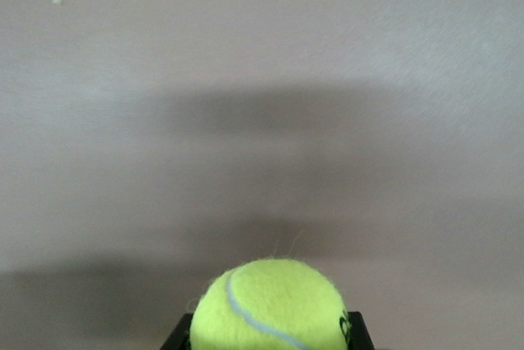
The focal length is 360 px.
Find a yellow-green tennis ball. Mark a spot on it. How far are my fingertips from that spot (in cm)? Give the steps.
Where the fingertips would meet: pixel (272, 327), depth ≈ 16.4 cm
Yellow-green tennis ball: pixel (269, 327), depth ≈ 11.9 cm
Forward = object depth − fingertip depth = 11.9 − 16.4 = -4.5 cm
Right of the fingertips ≈ 0.2 cm
Down from the fingertips ≈ -1.6 cm
Distance = √(forward² + right² + down²) = √((-4.5)² + 0.2² + (-1.6)²) = 4.8 cm
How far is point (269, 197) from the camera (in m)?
0.27
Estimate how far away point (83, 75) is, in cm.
26.6
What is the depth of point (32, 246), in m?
0.32
